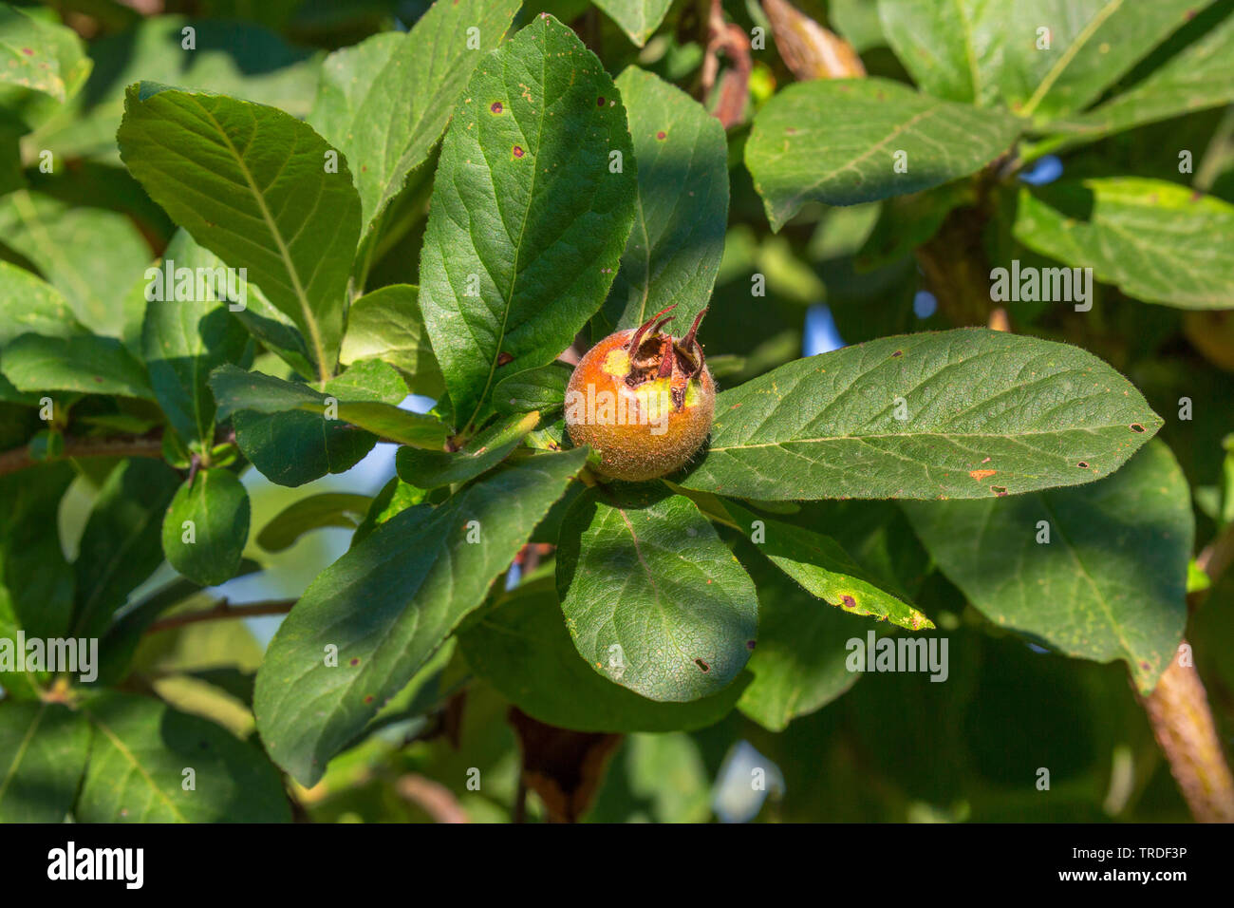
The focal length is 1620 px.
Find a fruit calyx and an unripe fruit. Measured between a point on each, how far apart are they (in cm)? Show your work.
Fruit calyx: pixel (664, 356), depth ≈ 33.0 cm
Unripe fruit: pixel (642, 401), depth ≈ 32.8 cm
Difference in the image plane ≈ 1.0 cm
Depth difference = 33.0 − 32.8 = 0.2 cm
Straight-line distance = √(difference in the image plane² + depth difference²) = √(1.0² + 0.2²) = 1.0 cm
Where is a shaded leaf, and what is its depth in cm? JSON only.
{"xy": [393, 609], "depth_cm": 30.9}
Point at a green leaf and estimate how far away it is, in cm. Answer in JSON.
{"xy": [941, 428], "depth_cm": 33.5}
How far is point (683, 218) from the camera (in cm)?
37.2
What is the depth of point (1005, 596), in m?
0.443
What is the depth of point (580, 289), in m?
0.349
